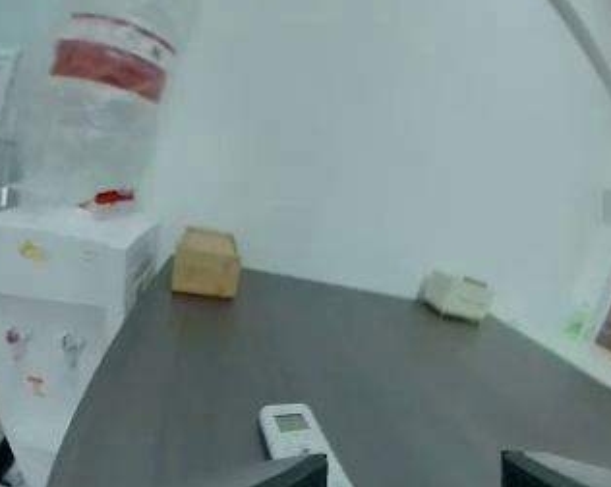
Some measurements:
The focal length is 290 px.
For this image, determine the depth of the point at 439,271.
87.2 centimetres
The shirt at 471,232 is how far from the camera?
Not in the image
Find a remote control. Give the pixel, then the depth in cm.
306,443, 22.4 centimetres
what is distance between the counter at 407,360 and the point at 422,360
3.8 centimetres
